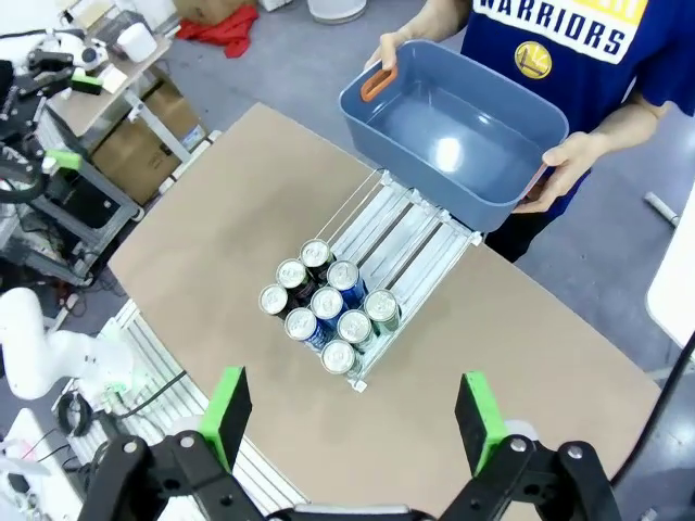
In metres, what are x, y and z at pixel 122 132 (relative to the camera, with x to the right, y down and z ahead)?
(-1.203, -0.737, 1.768)

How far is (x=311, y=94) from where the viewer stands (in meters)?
2.046

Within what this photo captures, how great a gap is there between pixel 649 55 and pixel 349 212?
646mm

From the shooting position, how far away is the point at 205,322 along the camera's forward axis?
2.600ft

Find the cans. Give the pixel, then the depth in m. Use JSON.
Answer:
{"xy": [326, 308], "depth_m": 0.608}

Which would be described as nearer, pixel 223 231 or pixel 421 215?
pixel 421 215

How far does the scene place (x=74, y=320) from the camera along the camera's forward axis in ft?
6.138

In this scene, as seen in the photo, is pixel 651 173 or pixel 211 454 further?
pixel 651 173

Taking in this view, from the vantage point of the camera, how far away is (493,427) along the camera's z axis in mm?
105

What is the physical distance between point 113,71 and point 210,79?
40.62 inches

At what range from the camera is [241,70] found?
222.1 centimetres

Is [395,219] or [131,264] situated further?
[131,264]

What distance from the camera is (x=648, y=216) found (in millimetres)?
1550

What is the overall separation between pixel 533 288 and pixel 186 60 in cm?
279.4

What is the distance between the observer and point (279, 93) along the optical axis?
208.8 centimetres

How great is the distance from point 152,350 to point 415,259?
711 mm

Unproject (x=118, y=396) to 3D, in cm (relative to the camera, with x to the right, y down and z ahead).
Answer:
(-59.6, 33.1, 86.6)

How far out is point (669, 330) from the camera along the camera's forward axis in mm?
612
